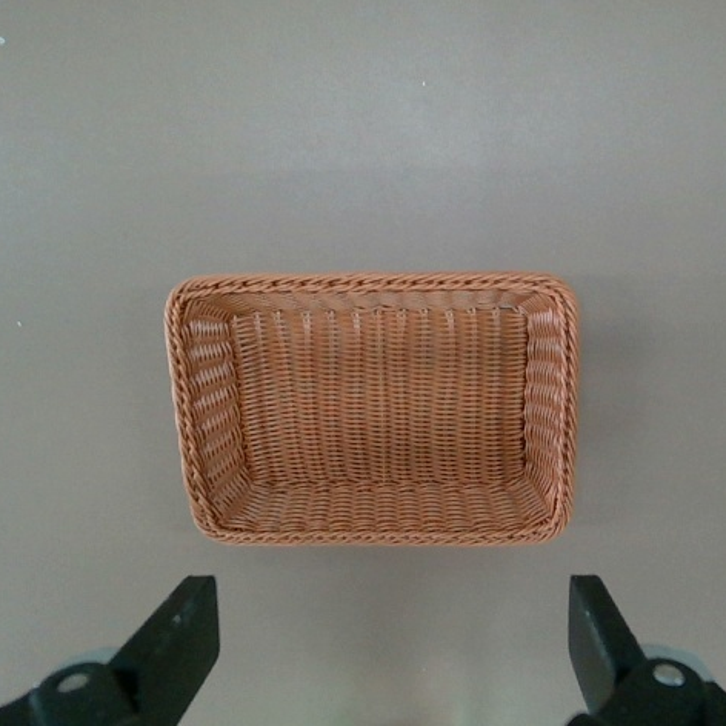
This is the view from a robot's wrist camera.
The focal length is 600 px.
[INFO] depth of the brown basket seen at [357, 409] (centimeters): 56.3
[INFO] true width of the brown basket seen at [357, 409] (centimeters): 23.5
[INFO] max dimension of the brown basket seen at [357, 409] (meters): 0.337
